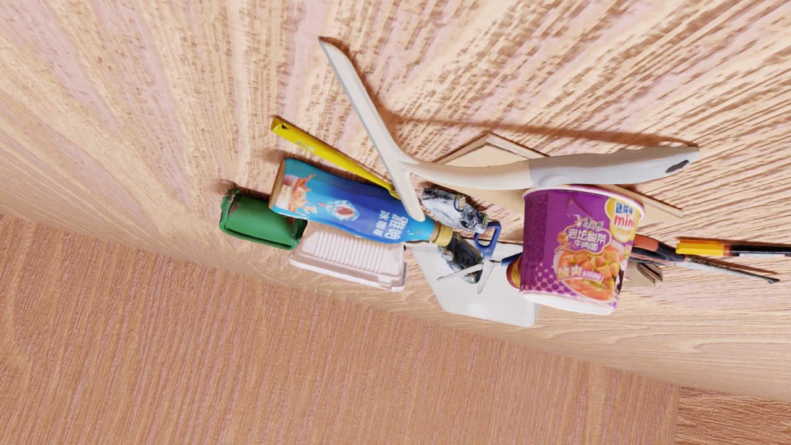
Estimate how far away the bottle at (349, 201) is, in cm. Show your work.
Endpoints: (274, 181), (451, 239)
Physical size ≈ 21.9 cm
Size in pixels = √((451 - 274)² + (239 - 181)²) = 186 px
Focal length ≈ 570 px
Distance from the camera = focal length · physical size / size in pixels = 570 · 21.9 / 186 = 67.1 cm
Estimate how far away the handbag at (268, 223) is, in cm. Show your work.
Endpoints: (220, 206), (299, 240)
Physical size ≈ 13.4 cm
Size in pixels = √((299 - 220)² + (240 - 206)²) = 86 px
Distance from the camera = focal length · physical size / size in pixels = 570 · 13.4 / 86 = 88.8 cm
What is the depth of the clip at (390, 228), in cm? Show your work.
Endpoints: (355, 233), (434, 221)
Physical size ≈ 10.4 cm
Size in pixels = √((434 - 355)² + (233 - 221)²) = 80 px
Distance from the camera = focal length · physical size / size in pixels = 570 · 10.4 / 80 = 74.1 cm
